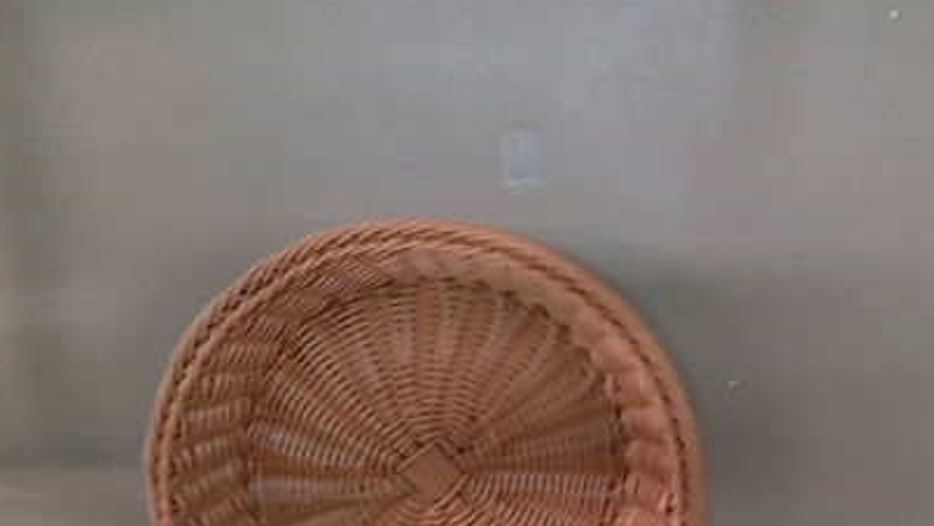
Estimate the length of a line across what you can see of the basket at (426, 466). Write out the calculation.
Real size ≈ 29.3 cm
Opposite edges: (148, 479), (701, 479)
Size in the image = 701 - 148 = 553 px
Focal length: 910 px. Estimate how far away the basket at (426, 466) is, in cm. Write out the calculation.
Depth = focal length * real size / size in the image = 910 * 29.3 / 553 = 48.2 cm
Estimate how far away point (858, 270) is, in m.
0.520
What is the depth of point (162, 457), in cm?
47.5
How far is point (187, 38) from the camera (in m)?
0.485
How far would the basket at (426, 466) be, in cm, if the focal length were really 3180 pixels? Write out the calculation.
Depth = focal length * real size / size in the image = 3180 * 29.3 / 553 = 168.5 cm
